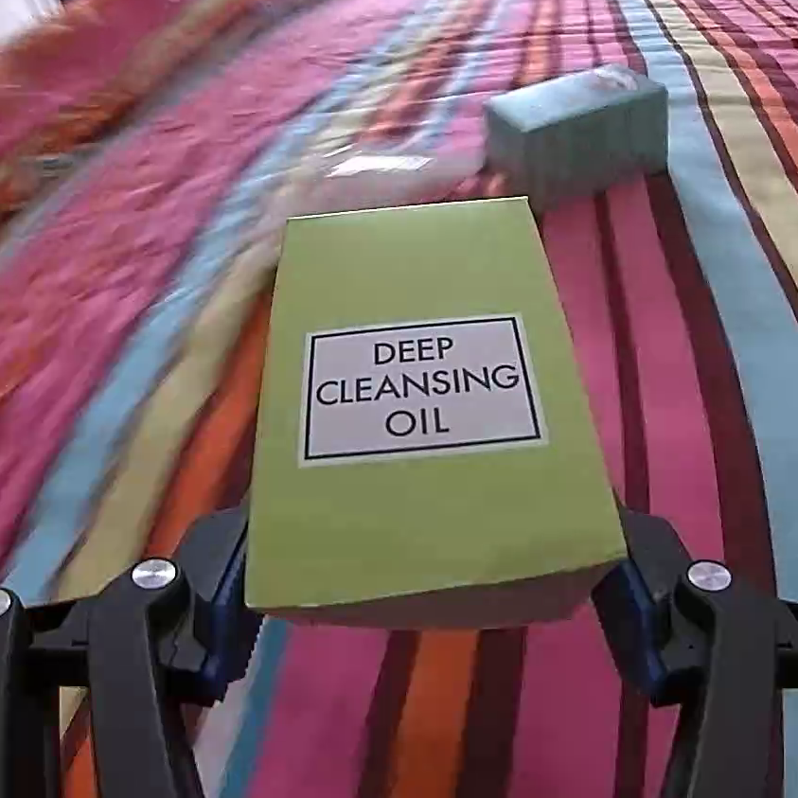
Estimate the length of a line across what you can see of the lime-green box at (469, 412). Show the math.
True size ≈ 5.6 cm
Edges: (259, 416), (589, 411)
Size in pixels = sqrt((589 - 259)^2 + (416 - 411)^2) = 330 px
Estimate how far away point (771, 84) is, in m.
0.354
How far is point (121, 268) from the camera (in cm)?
34.4
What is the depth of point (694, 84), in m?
0.365
